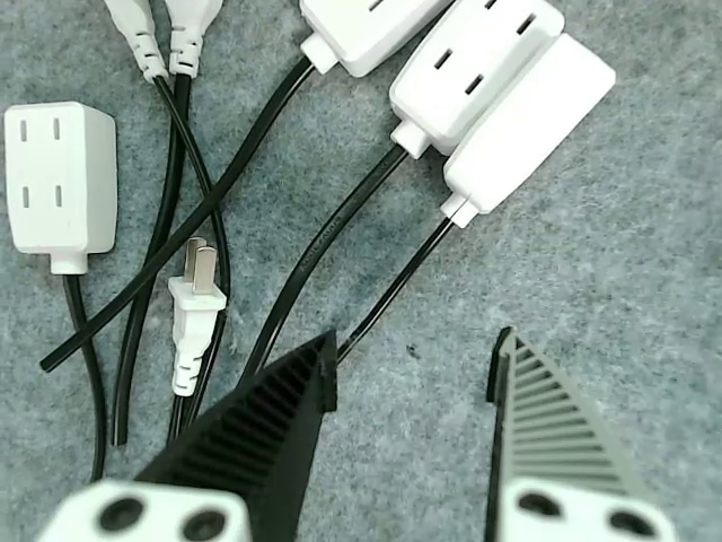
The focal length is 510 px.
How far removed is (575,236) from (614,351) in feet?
0.12

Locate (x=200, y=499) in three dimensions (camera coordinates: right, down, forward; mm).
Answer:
(-22, 34, 76)

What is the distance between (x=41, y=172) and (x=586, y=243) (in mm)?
174

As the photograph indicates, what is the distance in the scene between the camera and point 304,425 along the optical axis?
0.11m

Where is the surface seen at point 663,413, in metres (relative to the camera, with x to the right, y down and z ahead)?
(0.096, 0.045, 0.158)

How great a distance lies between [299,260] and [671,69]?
0.13 meters

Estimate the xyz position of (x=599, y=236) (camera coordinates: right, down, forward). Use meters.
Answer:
(0.078, -0.009, 0.163)

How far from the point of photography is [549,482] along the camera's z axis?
77 millimetres

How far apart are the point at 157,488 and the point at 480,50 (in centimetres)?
13.2

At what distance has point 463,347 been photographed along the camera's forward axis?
166mm

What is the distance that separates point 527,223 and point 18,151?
0.16 metres

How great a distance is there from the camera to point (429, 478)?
0.545 ft

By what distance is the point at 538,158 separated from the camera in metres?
0.14

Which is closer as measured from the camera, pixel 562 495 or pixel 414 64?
pixel 562 495

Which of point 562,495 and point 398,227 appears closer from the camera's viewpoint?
point 562,495

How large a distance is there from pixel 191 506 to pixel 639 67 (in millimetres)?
168

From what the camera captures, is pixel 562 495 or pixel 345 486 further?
pixel 345 486

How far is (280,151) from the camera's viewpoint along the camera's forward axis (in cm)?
17.2

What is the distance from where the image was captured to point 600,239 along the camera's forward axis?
163mm

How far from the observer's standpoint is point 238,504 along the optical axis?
76 millimetres

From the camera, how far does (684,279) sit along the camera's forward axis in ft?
0.52
